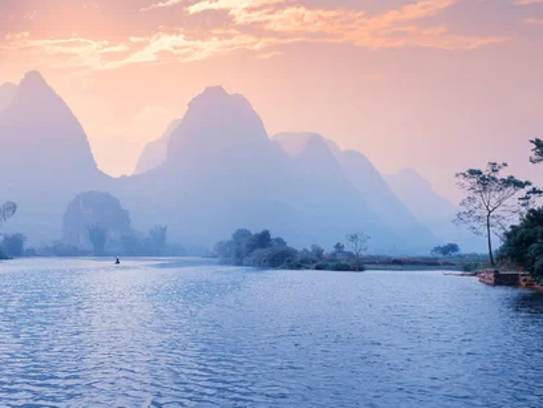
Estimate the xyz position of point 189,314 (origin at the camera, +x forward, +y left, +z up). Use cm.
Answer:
(4322, 604, -805)

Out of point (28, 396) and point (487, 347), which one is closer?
point (28, 396)

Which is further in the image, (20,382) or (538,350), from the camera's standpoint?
(538,350)

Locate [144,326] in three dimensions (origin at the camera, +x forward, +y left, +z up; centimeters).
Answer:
(3652, 792, -759)

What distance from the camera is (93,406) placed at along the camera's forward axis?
18413 mm

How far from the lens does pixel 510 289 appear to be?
73.0 m

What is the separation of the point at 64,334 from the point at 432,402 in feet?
69.6

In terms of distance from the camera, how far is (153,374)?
23067mm

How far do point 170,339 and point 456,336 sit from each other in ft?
51.0

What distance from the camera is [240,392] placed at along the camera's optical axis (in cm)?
2041

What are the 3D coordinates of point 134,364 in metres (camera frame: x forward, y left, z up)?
(24.75, 5.77, -6.77)

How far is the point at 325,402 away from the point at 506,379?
7.96 metres

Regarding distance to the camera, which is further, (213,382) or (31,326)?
(31,326)

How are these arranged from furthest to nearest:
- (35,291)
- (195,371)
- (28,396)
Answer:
(35,291) > (195,371) > (28,396)

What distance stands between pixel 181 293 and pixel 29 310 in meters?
20.9

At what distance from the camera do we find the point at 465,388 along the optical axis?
2162 centimetres

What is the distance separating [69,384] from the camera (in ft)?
69.0

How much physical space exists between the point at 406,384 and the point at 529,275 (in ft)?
201

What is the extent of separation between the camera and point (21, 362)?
24.7 metres

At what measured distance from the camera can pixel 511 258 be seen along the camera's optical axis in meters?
75.2

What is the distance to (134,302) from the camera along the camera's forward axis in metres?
52.2

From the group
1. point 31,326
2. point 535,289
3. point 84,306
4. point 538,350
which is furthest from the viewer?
point 535,289

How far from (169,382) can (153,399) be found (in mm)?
2414
